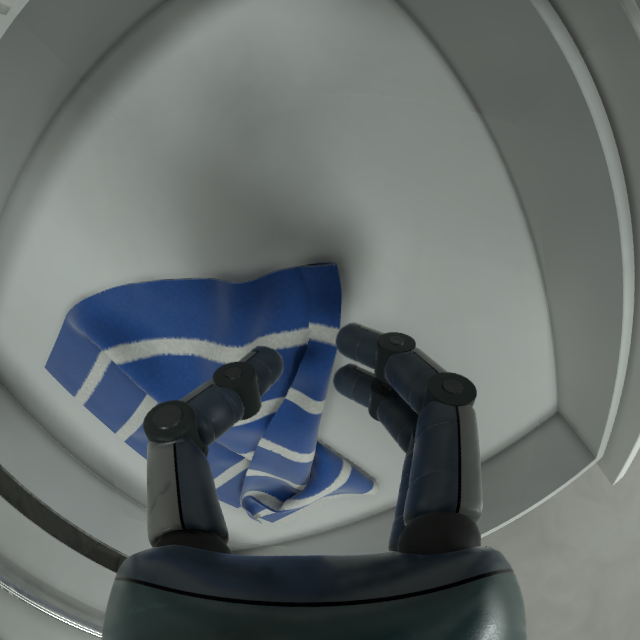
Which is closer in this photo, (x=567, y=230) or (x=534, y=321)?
(x=567, y=230)

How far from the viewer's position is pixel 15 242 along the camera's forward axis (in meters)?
0.125

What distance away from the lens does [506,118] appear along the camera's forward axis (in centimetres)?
9.9

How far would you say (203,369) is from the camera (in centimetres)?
17.0

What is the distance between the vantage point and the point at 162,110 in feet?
0.354

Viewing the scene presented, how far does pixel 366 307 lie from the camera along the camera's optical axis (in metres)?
0.165

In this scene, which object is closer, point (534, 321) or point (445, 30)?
point (445, 30)

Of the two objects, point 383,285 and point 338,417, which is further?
point 338,417

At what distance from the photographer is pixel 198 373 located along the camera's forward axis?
17.2 cm

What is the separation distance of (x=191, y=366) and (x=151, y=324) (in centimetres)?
3.7

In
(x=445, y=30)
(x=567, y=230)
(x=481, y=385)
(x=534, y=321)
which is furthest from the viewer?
(x=481, y=385)

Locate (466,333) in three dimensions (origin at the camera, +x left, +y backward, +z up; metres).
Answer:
(-0.098, -0.177, -0.009)

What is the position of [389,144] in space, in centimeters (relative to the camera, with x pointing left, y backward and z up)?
(-3.5, -12.5, 8.9)

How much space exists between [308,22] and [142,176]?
121 mm

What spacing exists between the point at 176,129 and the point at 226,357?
130 mm

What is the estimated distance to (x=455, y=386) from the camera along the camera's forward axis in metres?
0.072

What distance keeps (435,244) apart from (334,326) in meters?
0.074

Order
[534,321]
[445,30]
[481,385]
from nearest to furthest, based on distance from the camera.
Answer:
[445,30] < [534,321] < [481,385]

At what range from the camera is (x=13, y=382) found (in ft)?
0.592

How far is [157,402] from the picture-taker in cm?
18.2

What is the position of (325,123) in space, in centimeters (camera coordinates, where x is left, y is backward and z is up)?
(-0.3, -12.0, 9.6)

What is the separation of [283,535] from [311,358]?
0.294m

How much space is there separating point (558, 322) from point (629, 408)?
0.296 ft
